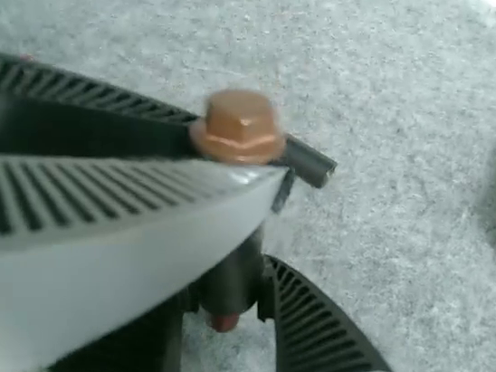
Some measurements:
Prompt: Ignore everything else; how wide is the copper bolt near <239, 131> (inches)? Return JSON.
Response: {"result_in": 0.7}

